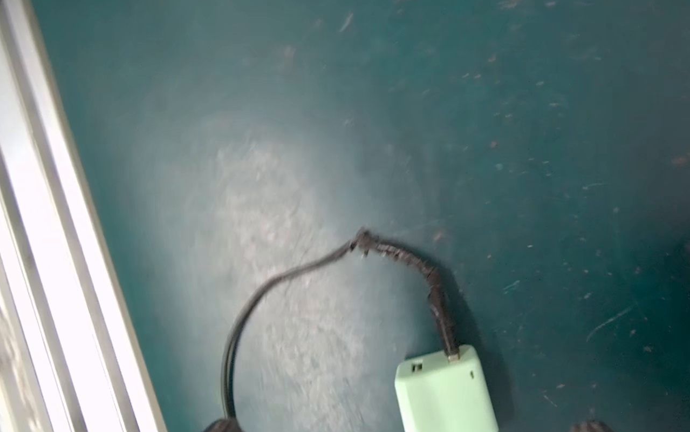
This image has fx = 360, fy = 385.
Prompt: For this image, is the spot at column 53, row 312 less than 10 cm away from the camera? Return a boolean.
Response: false

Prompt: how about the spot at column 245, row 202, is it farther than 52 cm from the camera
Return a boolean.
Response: false

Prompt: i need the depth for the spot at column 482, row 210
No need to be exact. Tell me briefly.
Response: Approximately 18 cm.

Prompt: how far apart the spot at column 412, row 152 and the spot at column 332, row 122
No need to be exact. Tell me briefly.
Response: Around 5 cm, point to point.

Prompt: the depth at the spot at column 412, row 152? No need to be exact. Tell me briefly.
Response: Somewhere near 20 cm.

